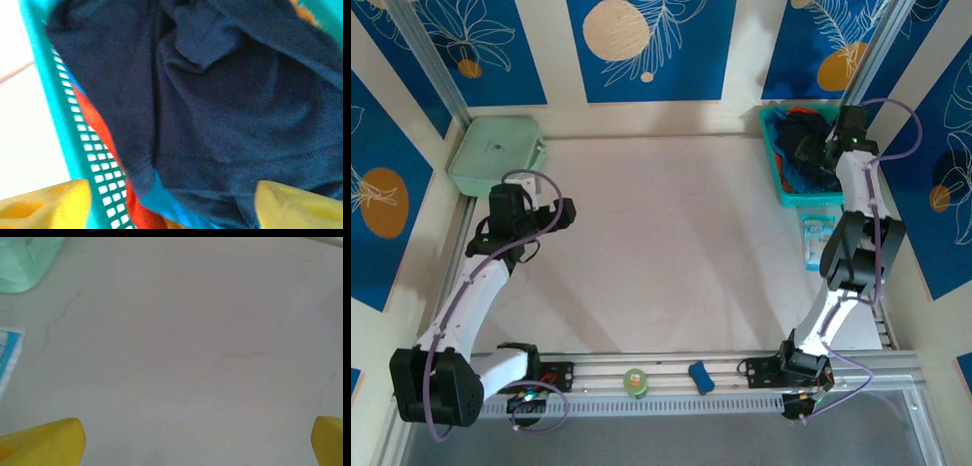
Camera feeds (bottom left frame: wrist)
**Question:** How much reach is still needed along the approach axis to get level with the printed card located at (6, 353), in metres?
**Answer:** 0.149 metres

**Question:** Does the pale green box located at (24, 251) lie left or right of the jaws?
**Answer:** left

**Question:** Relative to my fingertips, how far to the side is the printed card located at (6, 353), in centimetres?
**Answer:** left by 20.2 centimetres

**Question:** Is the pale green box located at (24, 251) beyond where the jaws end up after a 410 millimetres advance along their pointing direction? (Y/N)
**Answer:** N

